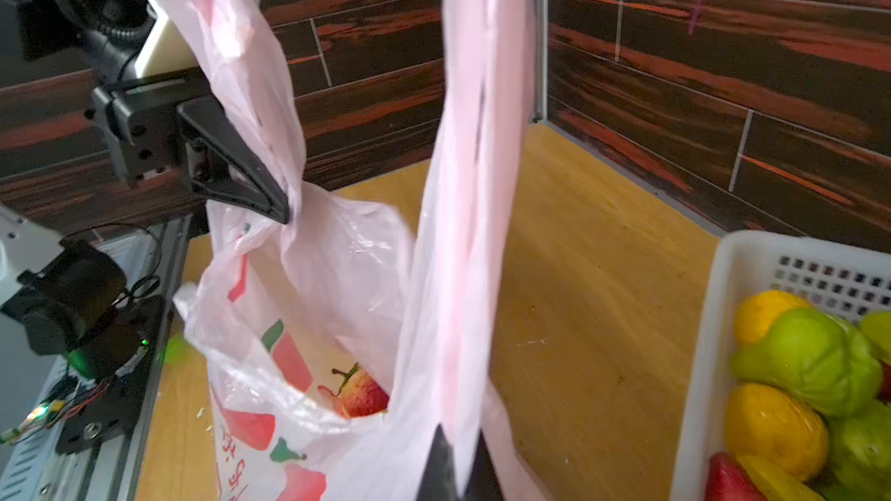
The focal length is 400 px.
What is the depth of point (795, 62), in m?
0.411
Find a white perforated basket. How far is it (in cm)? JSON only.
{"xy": [850, 280], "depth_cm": 34.6}
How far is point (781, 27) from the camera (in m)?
0.412
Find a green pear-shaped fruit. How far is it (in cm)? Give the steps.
Pixel: (814, 357)
Endpoints: (796, 397), (829, 315)
Size in pixels = sqrt((829 - 796)^2 + (397 - 315)^2) = 88 px
Physical size: about 5.8 cm
Depth = focal length * physical size / size in pixels = 400 * 5.8 / 88 = 26.4 cm
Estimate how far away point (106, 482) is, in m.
0.385
